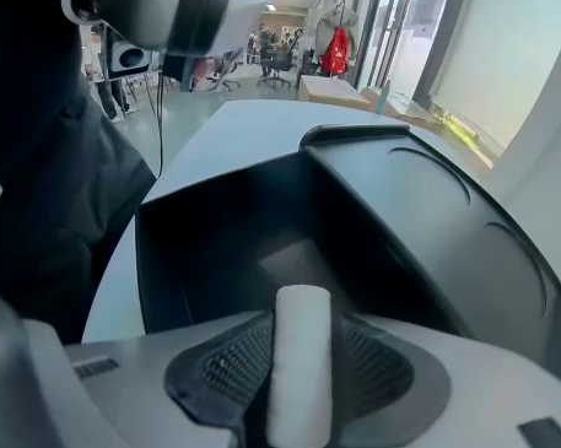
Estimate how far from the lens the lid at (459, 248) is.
8.0 cm

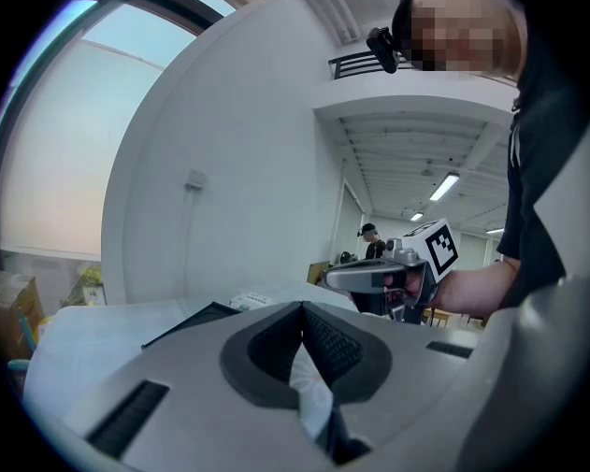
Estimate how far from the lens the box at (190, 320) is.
28.0 cm

